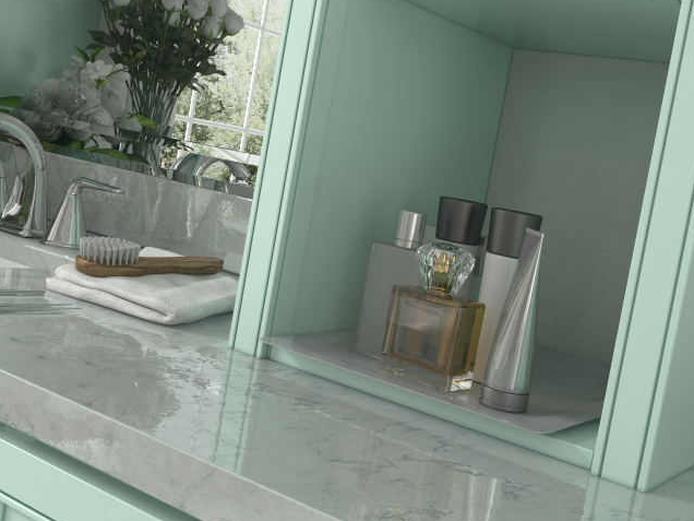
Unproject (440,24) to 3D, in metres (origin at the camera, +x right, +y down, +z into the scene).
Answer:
(0.12, -0.30, 1.23)

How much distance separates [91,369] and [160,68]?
40.2 inches

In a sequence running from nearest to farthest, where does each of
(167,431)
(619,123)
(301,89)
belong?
1. (167,431)
2. (301,89)
3. (619,123)

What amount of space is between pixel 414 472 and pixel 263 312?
0.36 metres

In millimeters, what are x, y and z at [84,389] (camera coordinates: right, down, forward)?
(-226, 111, 859)

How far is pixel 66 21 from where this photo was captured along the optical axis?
6.56 feet

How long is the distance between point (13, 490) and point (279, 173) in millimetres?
417

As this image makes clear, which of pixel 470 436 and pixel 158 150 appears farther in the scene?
pixel 158 150

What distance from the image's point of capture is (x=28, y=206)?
172cm

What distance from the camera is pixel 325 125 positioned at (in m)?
1.08

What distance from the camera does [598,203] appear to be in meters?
1.31

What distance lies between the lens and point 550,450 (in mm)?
884

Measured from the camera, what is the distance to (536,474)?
0.82 metres

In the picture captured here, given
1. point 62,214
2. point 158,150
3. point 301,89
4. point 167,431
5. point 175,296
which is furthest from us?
point 158,150

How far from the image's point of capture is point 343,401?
3.15ft

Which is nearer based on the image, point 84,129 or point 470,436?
point 470,436

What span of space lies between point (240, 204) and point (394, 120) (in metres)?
0.55

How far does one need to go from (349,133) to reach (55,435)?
483mm

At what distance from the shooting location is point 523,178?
138 centimetres

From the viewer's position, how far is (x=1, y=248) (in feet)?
5.60

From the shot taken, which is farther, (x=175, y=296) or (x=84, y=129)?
(x=84, y=129)

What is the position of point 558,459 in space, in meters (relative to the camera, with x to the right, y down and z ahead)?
(0.19, 0.18, 0.88)

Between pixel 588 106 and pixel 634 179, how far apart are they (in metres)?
0.12
